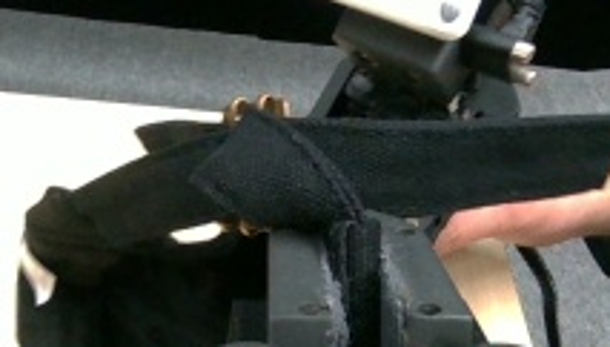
**Question:** Report the depth value at point <514, 30>.
A. 207mm
B. 99mm
C. 430mm
**Answer:** A. 207mm

**Question:** does point <78, 78> sit closer to the lens than point <468, 35> does
A. Yes
B. No
**Answer:** B. No

**Question:** Calculate the distance from point <514, 30> to point <531, 4>. No need to be exact.
**Answer:** 12mm

